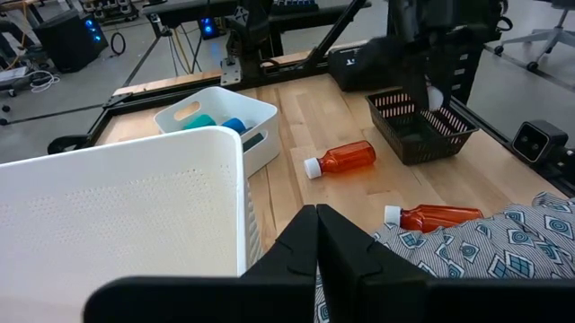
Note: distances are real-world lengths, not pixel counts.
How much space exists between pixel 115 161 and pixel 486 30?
0.45m

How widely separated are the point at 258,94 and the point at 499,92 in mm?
2397

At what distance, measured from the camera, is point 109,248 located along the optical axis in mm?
216

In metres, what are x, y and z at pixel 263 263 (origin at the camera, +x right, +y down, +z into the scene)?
(-0.006, 0.022, 0.063)

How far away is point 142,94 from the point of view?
852mm

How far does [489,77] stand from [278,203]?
281.9cm

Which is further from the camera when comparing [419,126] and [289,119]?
[289,119]

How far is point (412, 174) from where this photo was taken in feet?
1.39

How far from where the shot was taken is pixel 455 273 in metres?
0.26

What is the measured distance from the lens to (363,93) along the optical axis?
0.63 metres

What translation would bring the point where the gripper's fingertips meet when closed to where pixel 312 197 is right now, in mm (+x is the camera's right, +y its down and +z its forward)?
(21, 29, 301)

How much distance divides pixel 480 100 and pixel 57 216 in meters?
2.67

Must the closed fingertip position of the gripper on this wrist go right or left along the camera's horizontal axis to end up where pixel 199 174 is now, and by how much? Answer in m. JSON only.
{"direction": "left", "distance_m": 0.069}

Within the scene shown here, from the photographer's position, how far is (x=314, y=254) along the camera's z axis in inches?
2.67

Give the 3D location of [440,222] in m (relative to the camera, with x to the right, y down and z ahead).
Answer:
(0.173, 0.067, 0.332)

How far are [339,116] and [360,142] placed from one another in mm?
133

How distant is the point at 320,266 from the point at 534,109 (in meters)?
2.65

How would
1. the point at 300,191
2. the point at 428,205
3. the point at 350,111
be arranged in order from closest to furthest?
the point at 428,205
the point at 300,191
the point at 350,111

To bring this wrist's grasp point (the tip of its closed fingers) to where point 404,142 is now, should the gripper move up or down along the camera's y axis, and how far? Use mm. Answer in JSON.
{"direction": "up", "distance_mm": 50}

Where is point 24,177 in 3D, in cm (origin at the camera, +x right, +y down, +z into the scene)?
(-16.1, 0.8, 17.4)

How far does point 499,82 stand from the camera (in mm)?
2393

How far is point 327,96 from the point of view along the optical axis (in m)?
0.64

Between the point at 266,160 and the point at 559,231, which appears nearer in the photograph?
the point at 559,231

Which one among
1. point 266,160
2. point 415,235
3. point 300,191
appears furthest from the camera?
point 266,160

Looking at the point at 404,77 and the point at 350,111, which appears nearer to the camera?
the point at 404,77

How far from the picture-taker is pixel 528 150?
0.40 meters

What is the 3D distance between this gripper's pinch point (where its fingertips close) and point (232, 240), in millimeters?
133
